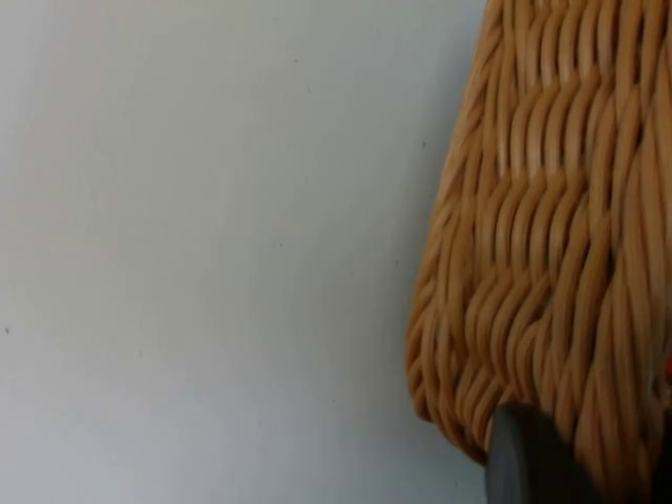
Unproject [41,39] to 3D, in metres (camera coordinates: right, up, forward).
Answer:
(-0.079, 0.059, 0.171)

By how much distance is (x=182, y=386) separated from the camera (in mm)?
202

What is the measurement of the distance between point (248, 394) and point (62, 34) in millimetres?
123

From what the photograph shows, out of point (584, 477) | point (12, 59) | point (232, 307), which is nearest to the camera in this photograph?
point (584, 477)

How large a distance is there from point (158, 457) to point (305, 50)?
0.146 m

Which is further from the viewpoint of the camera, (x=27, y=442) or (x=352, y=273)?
(x=352, y=273)

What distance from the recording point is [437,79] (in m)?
0.264

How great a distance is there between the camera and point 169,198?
0.647ft

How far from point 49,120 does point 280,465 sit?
0.444 feet

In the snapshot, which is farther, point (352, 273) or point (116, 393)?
point (352, 273)

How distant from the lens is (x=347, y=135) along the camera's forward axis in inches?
9.63

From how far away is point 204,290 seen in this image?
206 millimetres

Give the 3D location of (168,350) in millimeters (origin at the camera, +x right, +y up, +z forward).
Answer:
(-53, -27, 198)

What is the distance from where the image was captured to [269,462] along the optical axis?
0.741 feet

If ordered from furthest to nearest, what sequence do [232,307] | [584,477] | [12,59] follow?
[232,307]
[12,59]
[584,477]

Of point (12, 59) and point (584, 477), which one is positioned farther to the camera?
point (12, 59)

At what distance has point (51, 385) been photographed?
17.5 centimetres

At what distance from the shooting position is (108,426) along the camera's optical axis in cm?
18.6

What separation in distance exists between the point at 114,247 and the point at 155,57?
0.058 metres

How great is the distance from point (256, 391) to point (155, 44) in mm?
115

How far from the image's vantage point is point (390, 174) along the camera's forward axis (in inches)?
10.03

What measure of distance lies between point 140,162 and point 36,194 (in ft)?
0.102

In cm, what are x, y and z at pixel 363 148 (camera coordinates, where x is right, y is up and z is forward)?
(0.9, 4.4, 24.8)
